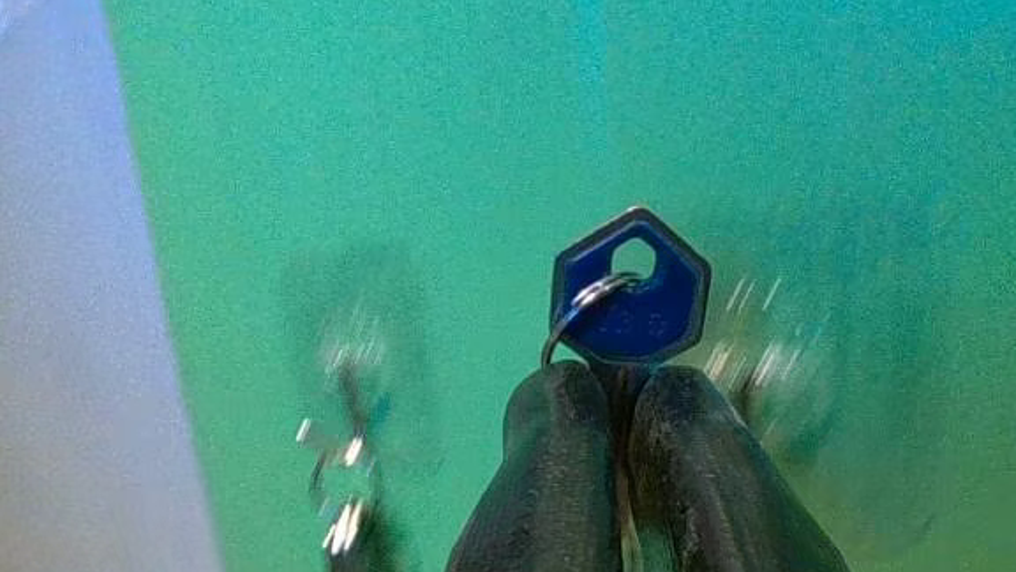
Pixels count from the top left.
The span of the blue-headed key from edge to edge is 2.2 cm.
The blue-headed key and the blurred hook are 3.4 cm apart.
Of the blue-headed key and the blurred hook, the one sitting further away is the blurred hook.
